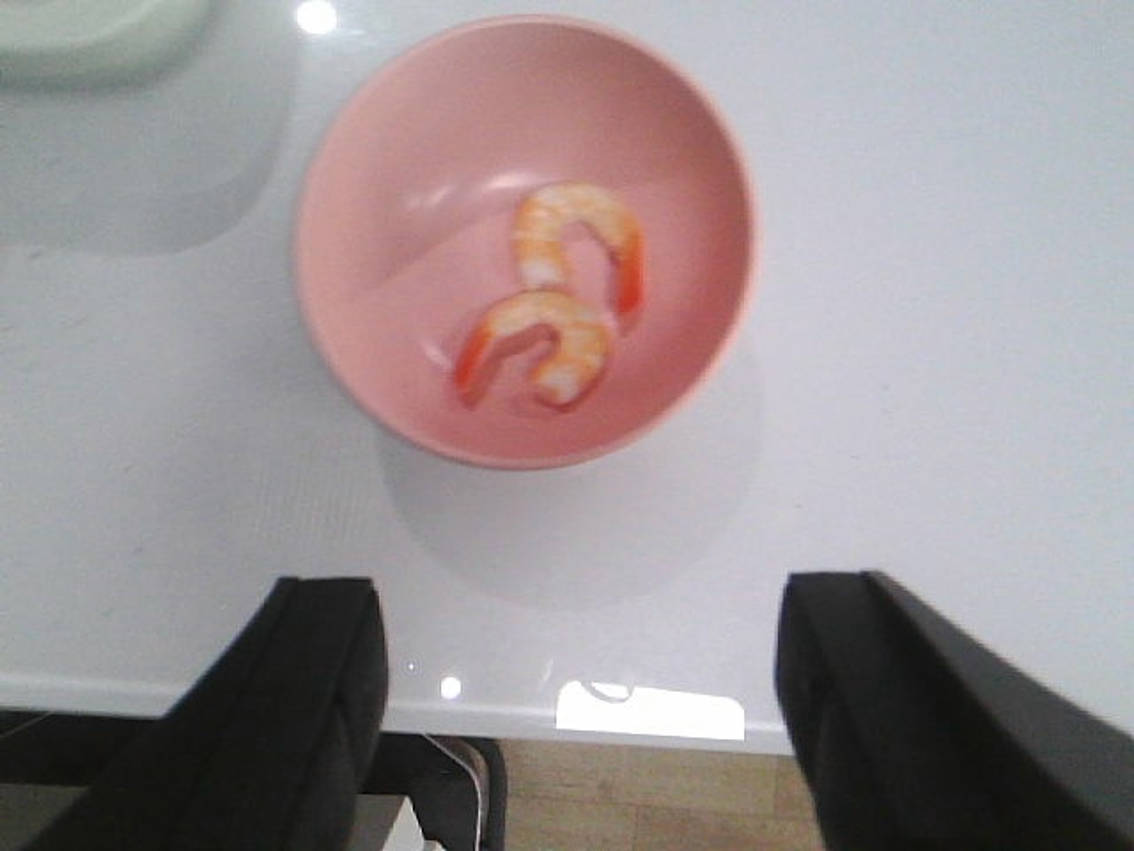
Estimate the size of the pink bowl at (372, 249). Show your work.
Physical size ~ 14.1 cm
Opposite edges: (412, 440), (637, 46)
Size in pixels = sqrt((637 - 412)**2 + (440 - 46)**2) = 454 px
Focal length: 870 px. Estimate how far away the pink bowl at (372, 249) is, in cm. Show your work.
Distance from the camera = focal length * physical size / size in pixels = 870 * 14.1 / 454 = 27.0 cm
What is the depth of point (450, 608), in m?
0.298
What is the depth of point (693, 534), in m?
0.307
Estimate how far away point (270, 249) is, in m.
0.312
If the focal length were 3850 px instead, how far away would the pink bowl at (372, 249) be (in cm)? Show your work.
Distance from the camera = focal length * physical size / size in pixels = 3850 * 14.1 / 454 = 119.6 cm
